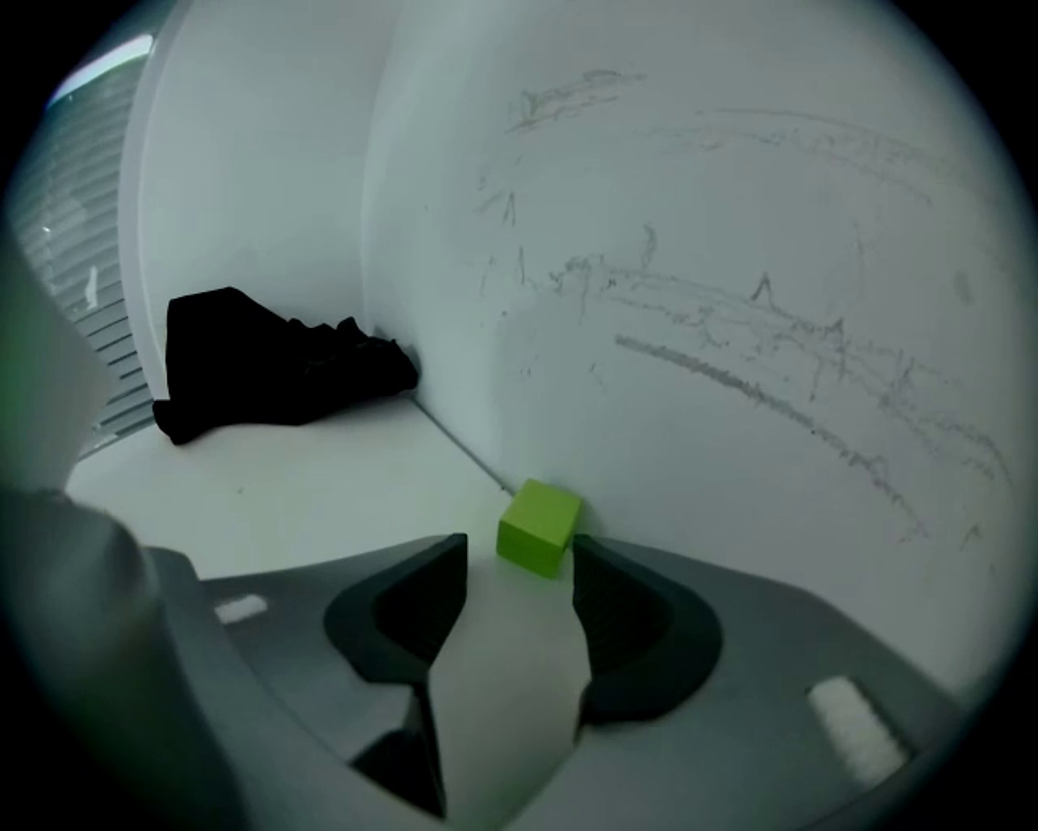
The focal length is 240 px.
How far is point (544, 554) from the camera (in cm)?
9.3
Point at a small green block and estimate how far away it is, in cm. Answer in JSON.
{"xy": [539, 526], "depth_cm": 9.4}
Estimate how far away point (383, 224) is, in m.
0.18
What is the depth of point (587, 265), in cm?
7.6
